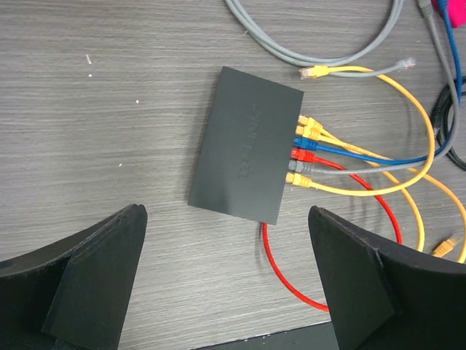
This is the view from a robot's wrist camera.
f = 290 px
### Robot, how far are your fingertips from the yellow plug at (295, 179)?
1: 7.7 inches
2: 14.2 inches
1: 7.7 inches

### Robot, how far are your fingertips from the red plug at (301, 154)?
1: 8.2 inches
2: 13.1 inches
1: 8.2 inches

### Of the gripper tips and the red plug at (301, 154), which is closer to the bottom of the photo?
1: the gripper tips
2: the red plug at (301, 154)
1: the gripper tips

